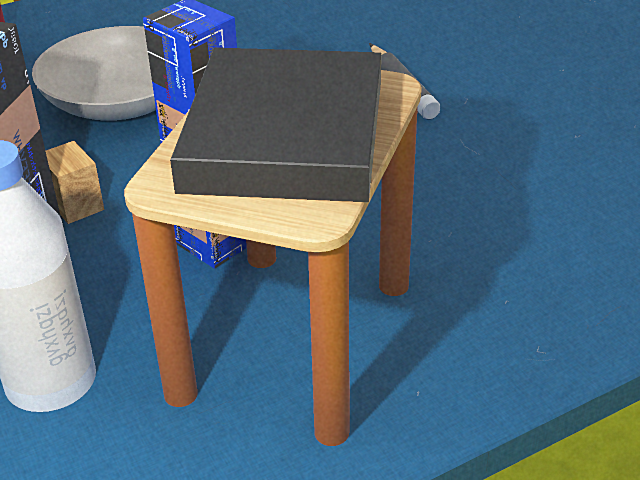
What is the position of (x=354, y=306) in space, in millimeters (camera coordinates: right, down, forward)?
(24, 45, 671)

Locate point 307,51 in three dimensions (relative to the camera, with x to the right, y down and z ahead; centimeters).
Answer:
(-0.7, -11.1, 57.7)

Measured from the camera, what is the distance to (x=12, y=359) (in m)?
0.576

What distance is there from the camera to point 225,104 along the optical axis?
0.532 meters

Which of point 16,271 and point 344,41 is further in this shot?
point 344,41

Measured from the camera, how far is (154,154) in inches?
21.10

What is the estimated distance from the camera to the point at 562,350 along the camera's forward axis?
2.083ft

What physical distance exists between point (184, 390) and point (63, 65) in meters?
0.426

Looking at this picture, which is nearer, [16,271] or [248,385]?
[16,271]

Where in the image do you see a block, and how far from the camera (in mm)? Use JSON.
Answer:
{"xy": [74, 182], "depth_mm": 734}

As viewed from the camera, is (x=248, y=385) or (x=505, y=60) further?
(x=505, y=60)

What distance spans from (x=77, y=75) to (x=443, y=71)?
340 mm

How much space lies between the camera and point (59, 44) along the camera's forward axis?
902 millimetres

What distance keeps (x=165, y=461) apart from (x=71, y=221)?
0.250 metres

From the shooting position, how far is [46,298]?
0.554 m

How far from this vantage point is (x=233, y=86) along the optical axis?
547 mm

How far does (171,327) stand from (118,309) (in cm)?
12.4

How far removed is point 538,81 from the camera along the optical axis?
90.4cm
